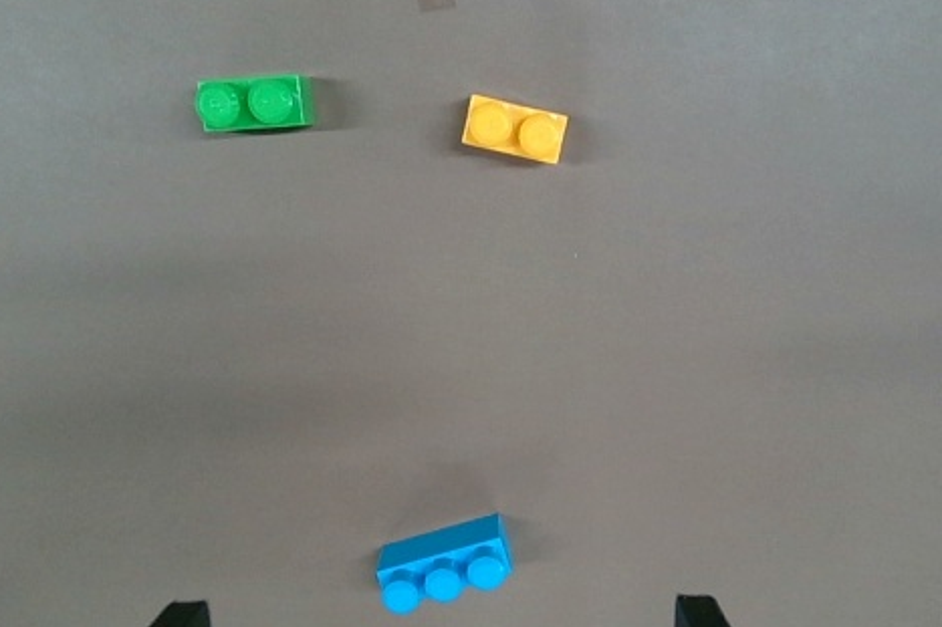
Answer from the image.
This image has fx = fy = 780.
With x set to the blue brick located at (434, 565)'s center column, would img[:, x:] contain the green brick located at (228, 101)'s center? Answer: no
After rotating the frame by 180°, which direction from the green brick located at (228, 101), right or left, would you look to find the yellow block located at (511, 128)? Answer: left
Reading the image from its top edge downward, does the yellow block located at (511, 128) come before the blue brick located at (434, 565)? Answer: yes
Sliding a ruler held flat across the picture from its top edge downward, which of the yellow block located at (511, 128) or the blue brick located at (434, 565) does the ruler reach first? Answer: the yellow block
